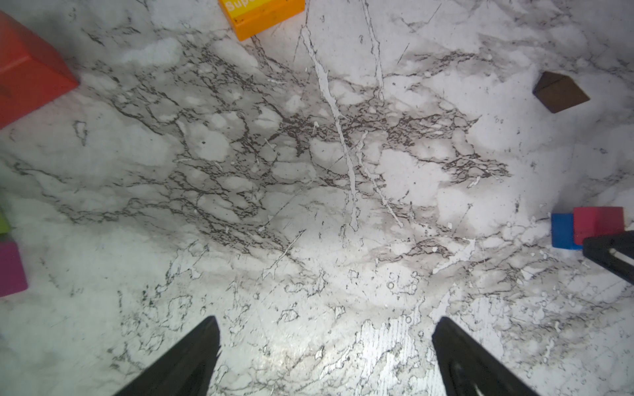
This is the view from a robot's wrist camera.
Toward the orange block at x=261, y=13: must the dark brown block at x=560, y=91 shift left or right in the frame? Left.
In screen terms, is the orange block at x=261, y=13 up or down from the dark brown block at x=560, y=91? Up.
